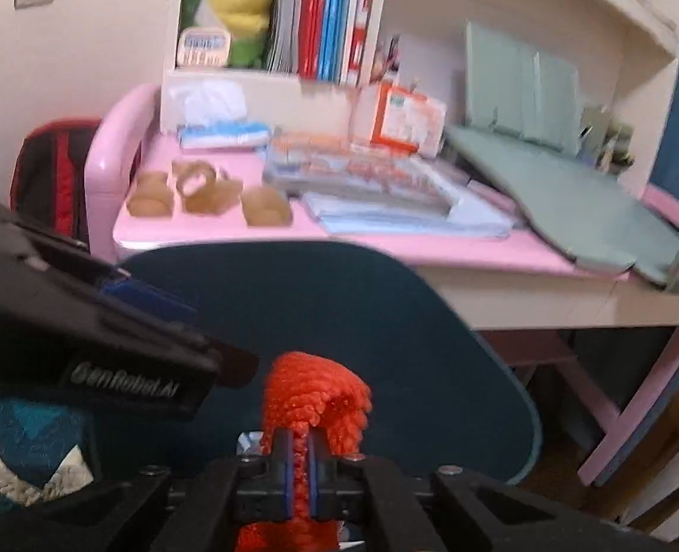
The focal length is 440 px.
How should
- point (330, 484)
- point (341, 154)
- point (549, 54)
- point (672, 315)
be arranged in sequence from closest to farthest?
1. point (330, 484)
2. point (341, 154)
3. point (672, 315)
4. point (549, 54)

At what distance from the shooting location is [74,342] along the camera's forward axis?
0.08 m

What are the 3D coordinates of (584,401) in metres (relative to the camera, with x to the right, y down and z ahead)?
(0.736, 0.343, 1.124)

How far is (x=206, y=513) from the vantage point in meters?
0.07

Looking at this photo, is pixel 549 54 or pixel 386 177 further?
pixel 549 54

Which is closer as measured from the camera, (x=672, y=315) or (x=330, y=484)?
(x=330, y=484)

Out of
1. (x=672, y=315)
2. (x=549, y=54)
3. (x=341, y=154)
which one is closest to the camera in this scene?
(x=341, y=154)

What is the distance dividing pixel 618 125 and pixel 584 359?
67.6cm

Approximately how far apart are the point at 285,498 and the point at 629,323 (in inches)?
24.97

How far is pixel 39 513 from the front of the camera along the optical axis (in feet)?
0.18

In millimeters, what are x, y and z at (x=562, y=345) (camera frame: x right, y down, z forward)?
(694, 194, 1228)

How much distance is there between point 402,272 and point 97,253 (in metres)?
0.26

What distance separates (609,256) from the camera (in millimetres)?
444

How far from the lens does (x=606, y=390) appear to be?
105.8 centimetres

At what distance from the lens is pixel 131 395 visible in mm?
103

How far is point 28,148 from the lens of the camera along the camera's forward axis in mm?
643

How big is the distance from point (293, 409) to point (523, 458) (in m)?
0.13

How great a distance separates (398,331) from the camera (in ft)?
1.08

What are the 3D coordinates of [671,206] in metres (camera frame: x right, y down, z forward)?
(0.824, -0.202, 0.858)

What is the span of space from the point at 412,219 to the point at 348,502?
32.5 cm

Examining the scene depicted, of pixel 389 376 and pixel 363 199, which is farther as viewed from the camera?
pixel 363 199

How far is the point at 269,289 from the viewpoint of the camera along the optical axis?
32.7 cm

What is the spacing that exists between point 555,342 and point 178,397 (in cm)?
134.0
